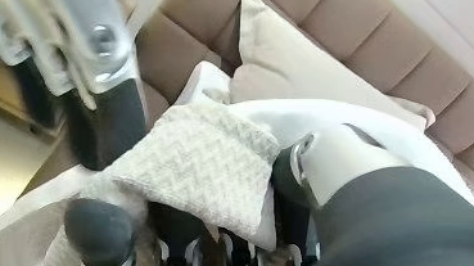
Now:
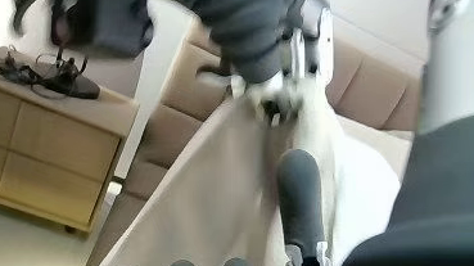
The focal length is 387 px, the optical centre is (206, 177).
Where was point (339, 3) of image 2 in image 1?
out of view
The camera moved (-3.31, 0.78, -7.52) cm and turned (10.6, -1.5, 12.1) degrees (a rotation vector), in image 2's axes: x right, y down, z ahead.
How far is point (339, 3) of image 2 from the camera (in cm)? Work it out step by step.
In image 1: out of view, so can't triangulate
Depth by eye ≈ 130.8 cm
